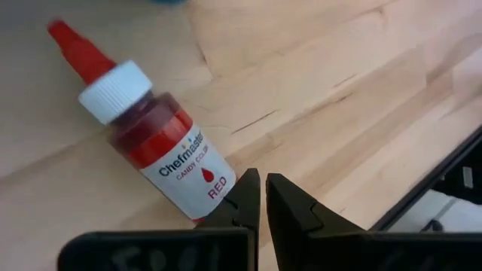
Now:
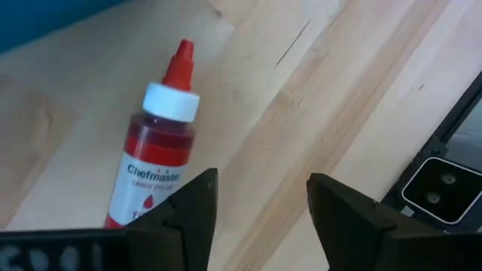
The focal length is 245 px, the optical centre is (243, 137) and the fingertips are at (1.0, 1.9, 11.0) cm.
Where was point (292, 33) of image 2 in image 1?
[260, 112]
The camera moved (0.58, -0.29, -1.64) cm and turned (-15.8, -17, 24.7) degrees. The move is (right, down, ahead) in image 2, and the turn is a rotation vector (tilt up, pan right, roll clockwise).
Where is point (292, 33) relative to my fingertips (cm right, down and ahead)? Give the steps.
Match in image 1: (260, 112)
Lens distortion: small
Without the rotation = (260, 112) rotated by (15.8, 17, -24.7) degrees = (309, 15)
Parallax in y = 15 - 33 = -18 px
Pixels from centre = 15 - 137 = -122 px
Depth = (focal length · move down - pixels from centre · move ahead) / parallax = (245 · (-0.29) - (-122) · (-1.64)) / (-18) = (-71.05 - 200.08) / (-18) = -271.13 / (-18) = 15.1 cm
Right of the camera = (x - centre x) · depth / focal length = (292 - 243) · 15.1 / 245 = 3.0 cm
Down from the camera = (y - centre y) · depth / focal length = (33 - 137) · 15.1 / 245 = -6.4 cm
Offset = (right, down, depth) - fingertips = (3.0, -6.4, 15.1) - (1.0, 1.9, 11.0) = (2.0, -8.3, 4.1) cm
Between the fingers? no
